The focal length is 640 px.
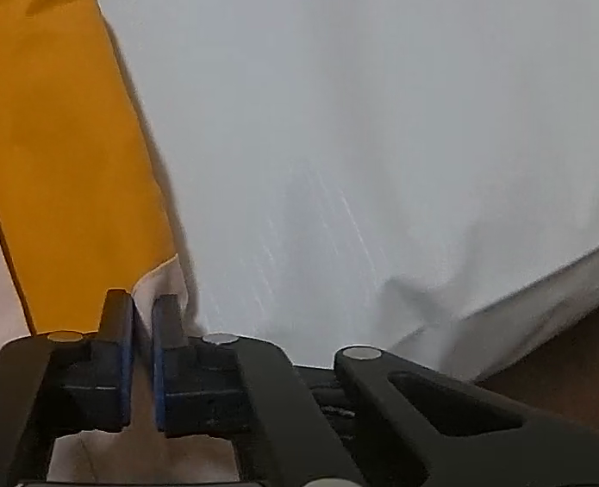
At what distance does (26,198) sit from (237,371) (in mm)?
116

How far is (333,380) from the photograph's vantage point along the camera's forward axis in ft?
0.32

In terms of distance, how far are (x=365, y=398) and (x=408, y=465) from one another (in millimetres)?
16

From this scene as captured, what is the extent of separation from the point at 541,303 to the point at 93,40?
0.18m

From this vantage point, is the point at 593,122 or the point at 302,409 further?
the point at 593,122

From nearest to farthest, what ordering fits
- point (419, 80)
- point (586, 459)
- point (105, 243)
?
point (586, 459) < point (105, 243) < point (419, 80)

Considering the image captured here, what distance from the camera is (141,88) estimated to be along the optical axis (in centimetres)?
21.9

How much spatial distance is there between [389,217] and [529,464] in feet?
0.47

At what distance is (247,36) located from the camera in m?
0.23

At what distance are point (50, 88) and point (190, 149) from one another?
0.168ft

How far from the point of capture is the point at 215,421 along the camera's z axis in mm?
96

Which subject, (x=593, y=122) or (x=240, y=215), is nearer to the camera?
(x=240, y=215)

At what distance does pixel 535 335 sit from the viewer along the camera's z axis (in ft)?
0.71

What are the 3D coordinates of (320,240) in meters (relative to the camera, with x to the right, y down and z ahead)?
(0.007, -0.001, 0.202)

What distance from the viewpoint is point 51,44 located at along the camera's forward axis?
0.666 ft

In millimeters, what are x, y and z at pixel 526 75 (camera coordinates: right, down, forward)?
(94, -63, 242)

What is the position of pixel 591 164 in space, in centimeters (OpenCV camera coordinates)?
(11.4, -2.6, 22.8)

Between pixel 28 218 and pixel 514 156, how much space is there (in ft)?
0.55

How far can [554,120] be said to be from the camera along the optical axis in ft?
0.77

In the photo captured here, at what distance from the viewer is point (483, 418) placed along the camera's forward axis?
0.08m

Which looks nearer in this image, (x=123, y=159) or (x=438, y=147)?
(x=123, y=159)

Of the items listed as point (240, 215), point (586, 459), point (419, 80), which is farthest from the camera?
point (419, 80)

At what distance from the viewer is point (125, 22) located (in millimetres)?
232
